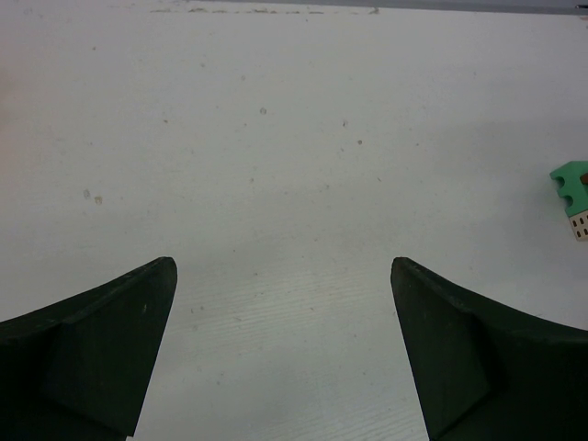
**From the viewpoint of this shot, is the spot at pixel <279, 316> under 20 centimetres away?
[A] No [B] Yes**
A

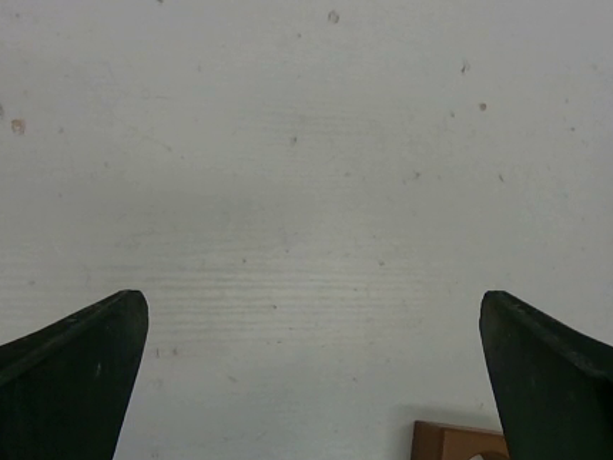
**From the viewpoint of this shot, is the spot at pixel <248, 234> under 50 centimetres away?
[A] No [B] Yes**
B

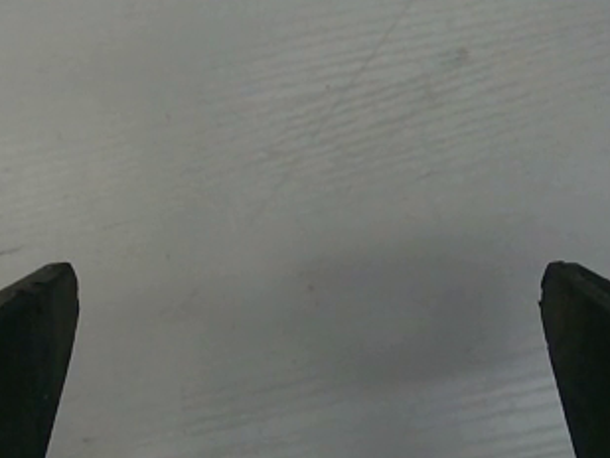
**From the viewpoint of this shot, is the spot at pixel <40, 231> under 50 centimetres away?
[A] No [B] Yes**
B

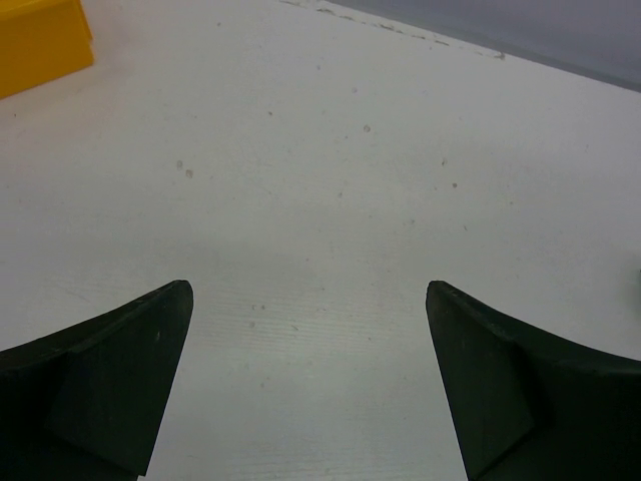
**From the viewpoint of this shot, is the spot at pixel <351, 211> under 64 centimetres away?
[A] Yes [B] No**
A

